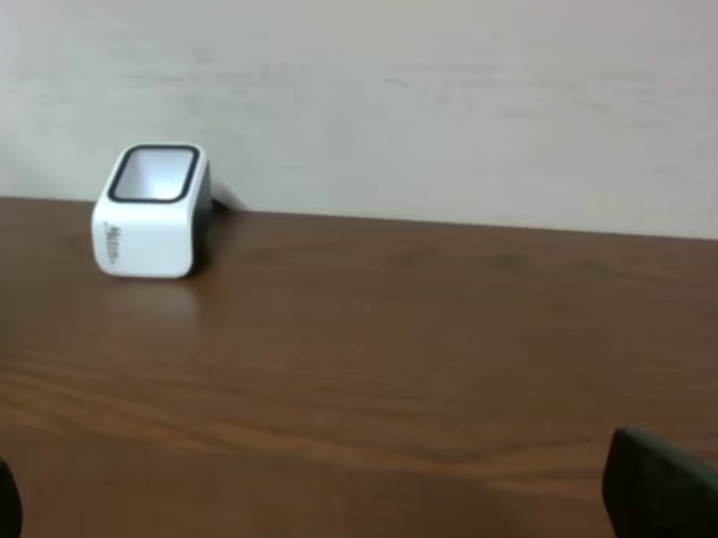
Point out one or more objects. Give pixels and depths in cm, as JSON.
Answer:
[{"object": "white wall", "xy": [445, 69], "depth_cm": 53.6}, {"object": "scanner", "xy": [152, 211], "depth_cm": 45.2}]

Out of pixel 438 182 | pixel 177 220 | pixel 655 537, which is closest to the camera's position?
pixel 655 537

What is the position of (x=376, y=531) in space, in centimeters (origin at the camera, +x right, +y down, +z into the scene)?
(0.8, 12.9, 28.5)

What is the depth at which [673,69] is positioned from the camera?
0.53 metres

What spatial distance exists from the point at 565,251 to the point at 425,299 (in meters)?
0.17

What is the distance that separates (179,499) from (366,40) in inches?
16.23

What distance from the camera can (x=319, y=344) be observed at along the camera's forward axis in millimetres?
420

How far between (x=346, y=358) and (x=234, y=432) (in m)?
0.10

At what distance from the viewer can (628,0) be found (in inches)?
19.94

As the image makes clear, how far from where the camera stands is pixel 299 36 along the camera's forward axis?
529mm

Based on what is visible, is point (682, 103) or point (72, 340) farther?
point (682, 103)

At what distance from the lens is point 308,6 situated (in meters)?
0.52

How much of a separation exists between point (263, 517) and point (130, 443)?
95mm

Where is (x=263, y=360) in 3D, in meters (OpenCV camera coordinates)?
(-0.067, 0.064, 0.399)

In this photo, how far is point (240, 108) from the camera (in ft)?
1.84

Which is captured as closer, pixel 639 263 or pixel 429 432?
pixel 429 432

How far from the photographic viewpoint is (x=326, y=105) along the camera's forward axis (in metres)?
0.56

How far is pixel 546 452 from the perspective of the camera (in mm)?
340
